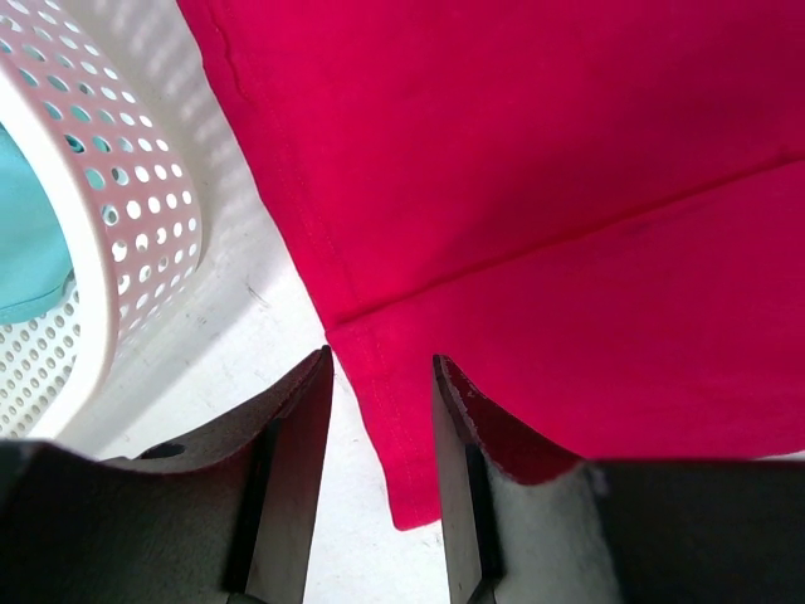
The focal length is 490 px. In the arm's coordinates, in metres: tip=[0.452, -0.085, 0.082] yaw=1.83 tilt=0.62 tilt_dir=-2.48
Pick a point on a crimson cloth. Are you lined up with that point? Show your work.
Crimson cloth: at (546, 194)
Where the gripper would land if lowered straight down: (429, 301)
Offset right in the image: about 0.043 m
Offset up in the image: about 0.046 m
Image right, in the arm's axes = (cos(yaw), sin(yaw)) = (cos(1.83), sin(1.83)) = (-0.256, 0.967)
Image up, in the arm's axes = (-sin(yaw), cos(yaw)) = (-0.967, -0.256)
Move = offset right * image right + offset up * image up = 0.043 * (-0.256, 0.967) + 0.046 * (-0.967, -0.256) = (-0.055, 0.030) m
Goal = tip + move = (0.452, -0.085) + (-0.055, 0.030) = (0.397, -0.055) m
Length of the move = sqrt((-0.055)^2 + 0.030^2) = 0.063 m
Lined up (within 0.02 m)? 0.063 >= 0.02, so no
